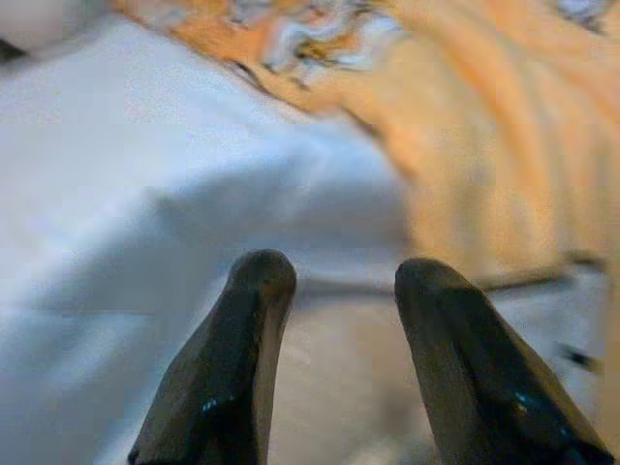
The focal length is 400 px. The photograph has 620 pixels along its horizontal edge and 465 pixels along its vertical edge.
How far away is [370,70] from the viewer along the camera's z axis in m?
0.30

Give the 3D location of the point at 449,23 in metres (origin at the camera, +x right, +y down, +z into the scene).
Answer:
(0.112, -0.173, 0.324)

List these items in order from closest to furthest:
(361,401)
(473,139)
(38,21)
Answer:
(361,401) < (473,139) < (38,21)

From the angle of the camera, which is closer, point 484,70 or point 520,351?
point 520,351

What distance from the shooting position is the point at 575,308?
19.1cm

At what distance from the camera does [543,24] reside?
295mm

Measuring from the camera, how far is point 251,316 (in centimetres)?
6.8

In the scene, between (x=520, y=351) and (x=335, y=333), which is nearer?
(x=520, y=351)

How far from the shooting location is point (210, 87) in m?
0.40

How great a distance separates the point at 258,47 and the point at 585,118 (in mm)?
327

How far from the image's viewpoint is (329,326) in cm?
19.0

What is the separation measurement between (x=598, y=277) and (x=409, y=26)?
0.836ft

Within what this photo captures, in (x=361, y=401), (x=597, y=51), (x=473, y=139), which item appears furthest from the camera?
(x=597, y=51)

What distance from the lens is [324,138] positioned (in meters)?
0.24

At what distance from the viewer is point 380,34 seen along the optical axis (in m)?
0.34

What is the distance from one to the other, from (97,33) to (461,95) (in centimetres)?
79.6

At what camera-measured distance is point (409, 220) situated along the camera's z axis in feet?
0.69

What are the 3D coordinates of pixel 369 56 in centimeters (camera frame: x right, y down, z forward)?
(4.4, -14.1, 31.5)

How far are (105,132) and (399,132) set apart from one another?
1.015ft

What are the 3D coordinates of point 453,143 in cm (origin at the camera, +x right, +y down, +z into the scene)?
(8.0, -5.1, 22.6)

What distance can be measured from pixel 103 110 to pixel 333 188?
0.36 m

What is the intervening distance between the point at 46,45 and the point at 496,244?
0.98 meters

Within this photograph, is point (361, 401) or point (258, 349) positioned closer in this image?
point (258, 349)
